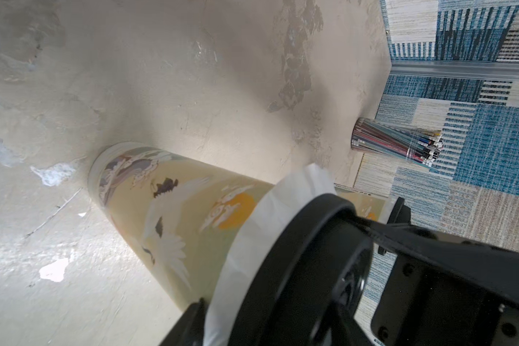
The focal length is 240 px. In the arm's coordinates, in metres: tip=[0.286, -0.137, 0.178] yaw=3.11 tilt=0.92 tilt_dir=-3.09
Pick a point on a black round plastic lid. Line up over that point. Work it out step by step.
Black round plastic lid: at (270, 287)
Where the gripper would land: (97, 195)
Gap right in the picture ≈ -0.008 m, after correcting for the viewing angle (in raw pixels, the point is right of the landing spot)
Gap up in the picture ≈ 0.026 m, after correcting for the viewing angle (in raw pixels, the point is below the landing spot)
Picture right, in the arm's axes = (cos(yaw), sin(yaw)) = (cos(3.11), sin(3.11)) = (-1.000, 0.032)
Picture up, in the arm's axes = (-sin(yaw), cos(yaw)) = (-0.032, -1.000)
Move = gap right · picture right + gap up · picture up = -0.008 · (-1.000, 0.032) + 0.026 · (-0.032, -1.000) = (0.007, -0.026) m
Goal = tip + move = (0.286, -0.137) + (0.007, -0.026) = (0.293, -0.163) m
Distance to move = √(0.007² + (-0.026)²) = 0.027 m
Lined up before moving (within 0.02 m)? 0.027 ≥ 0.02, so no
